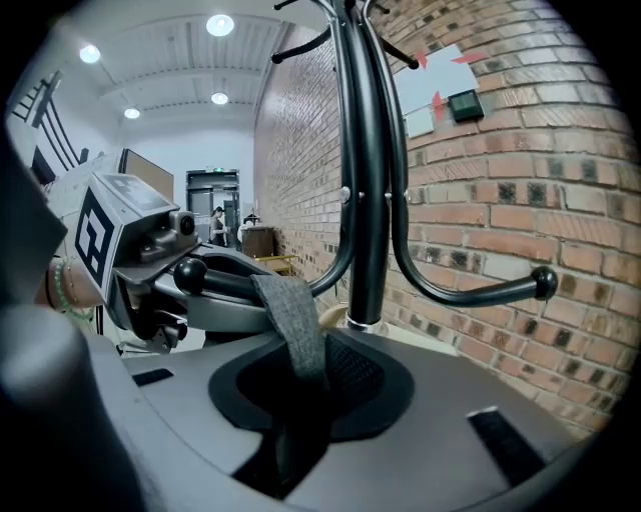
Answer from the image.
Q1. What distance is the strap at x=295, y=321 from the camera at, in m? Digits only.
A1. 0.081

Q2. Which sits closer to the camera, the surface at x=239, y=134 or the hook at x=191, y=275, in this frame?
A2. hook at x=191, y=275

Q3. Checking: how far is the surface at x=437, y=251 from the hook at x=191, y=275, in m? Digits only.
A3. 0.513

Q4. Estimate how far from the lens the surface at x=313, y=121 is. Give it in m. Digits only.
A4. 0.862

